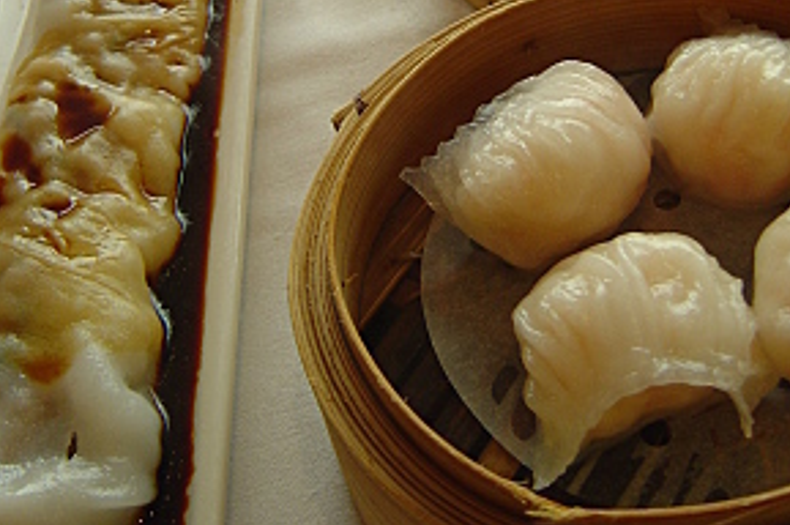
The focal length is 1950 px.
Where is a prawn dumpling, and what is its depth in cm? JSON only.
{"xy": [632, 343], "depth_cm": 37.6}
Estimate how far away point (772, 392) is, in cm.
38.7
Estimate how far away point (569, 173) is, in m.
0.401
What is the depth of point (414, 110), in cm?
42.5
